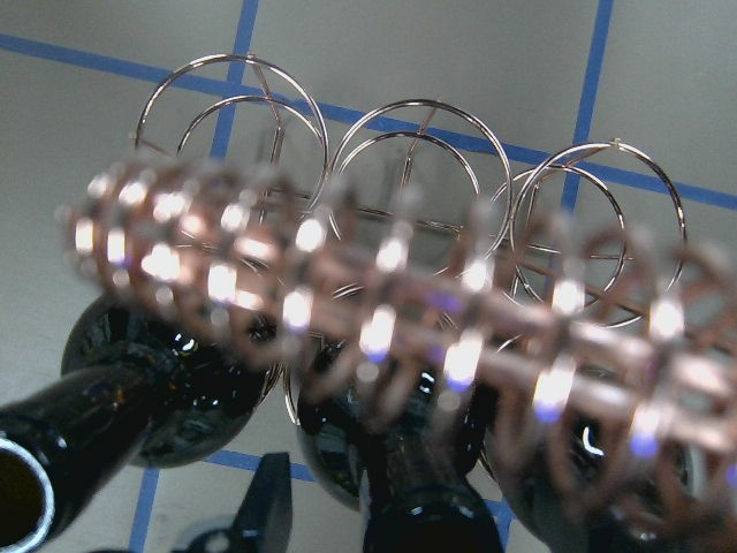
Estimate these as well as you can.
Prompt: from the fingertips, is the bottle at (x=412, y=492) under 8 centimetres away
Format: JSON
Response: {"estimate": true}

